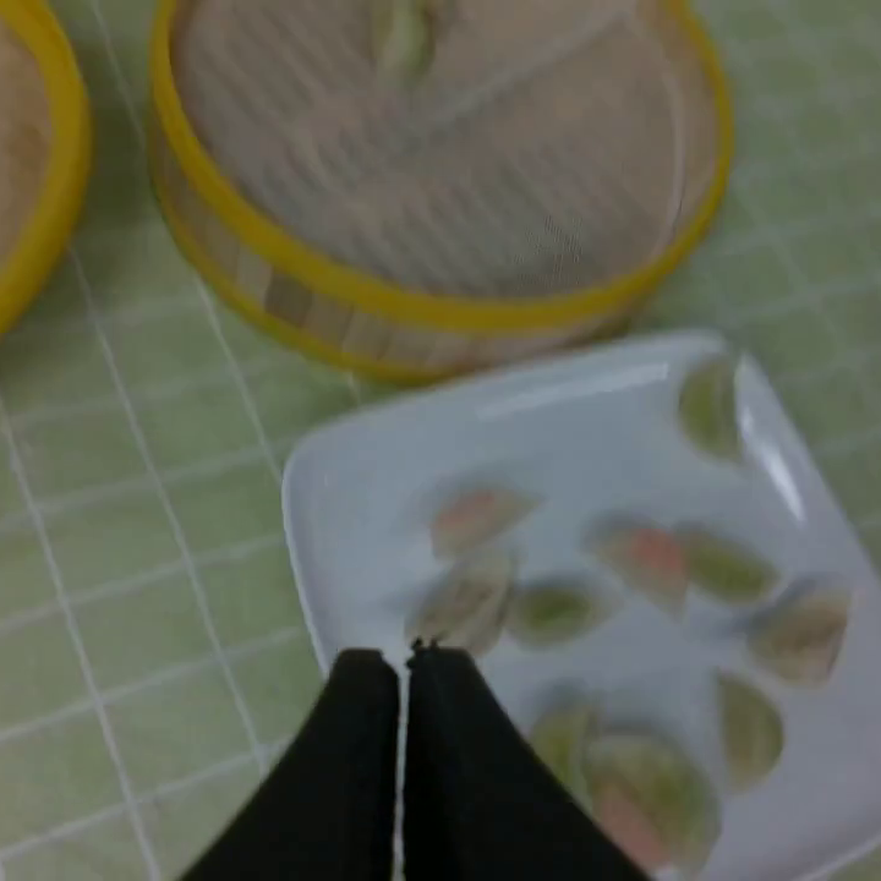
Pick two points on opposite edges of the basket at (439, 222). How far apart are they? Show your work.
Physical span ≈ 23.2 cm
Edge pixels: (157, 190), (722, 190)
Span in the image = 722 - 157 = 565 px
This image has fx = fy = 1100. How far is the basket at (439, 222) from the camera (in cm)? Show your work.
Depth = focal length × physical span / span in the image = 1100 × 23.2 / 565 = 45.2 cm
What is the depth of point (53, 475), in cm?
42.4
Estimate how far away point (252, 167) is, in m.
0.454
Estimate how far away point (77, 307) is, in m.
0.453
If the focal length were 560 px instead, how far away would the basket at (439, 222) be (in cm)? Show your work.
Depth = focal length × physical span / span in the image = 560 × 23.2 / 565 = 23.0 cm
